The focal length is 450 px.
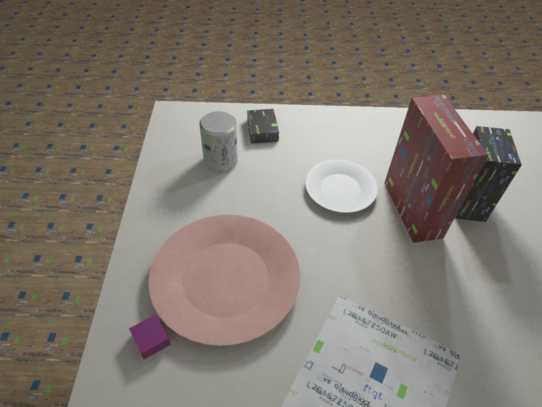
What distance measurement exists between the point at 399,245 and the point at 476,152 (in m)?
0.23

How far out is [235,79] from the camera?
8.822 ft

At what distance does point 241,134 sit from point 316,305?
456 millimetres

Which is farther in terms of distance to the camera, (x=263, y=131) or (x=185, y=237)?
(x=263, y=131)

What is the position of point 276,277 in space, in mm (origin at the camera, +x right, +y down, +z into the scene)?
(9, 128, 783)

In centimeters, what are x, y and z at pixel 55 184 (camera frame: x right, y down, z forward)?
(-100.5, -9.0, 209.8)

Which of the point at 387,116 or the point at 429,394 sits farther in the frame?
the point at 387,116

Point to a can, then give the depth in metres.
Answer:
(219, 141), 0.885 metres

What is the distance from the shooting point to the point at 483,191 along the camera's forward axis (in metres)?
0.83

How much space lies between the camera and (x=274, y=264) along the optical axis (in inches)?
31.47

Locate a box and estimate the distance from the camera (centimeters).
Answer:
(491, 173), 79.1 centimeters

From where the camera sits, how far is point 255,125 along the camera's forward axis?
1.01m

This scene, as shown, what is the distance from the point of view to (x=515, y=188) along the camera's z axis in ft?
3.12

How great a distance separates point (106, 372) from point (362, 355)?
393mm

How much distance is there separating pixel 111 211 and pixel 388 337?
1573mm

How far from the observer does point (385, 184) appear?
944 millimetres

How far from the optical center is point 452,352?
0.71 meters

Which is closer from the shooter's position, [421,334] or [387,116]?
[421,334]

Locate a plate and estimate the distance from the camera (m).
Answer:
[341, 186], 0.935 m

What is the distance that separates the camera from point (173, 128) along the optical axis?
1044 mm
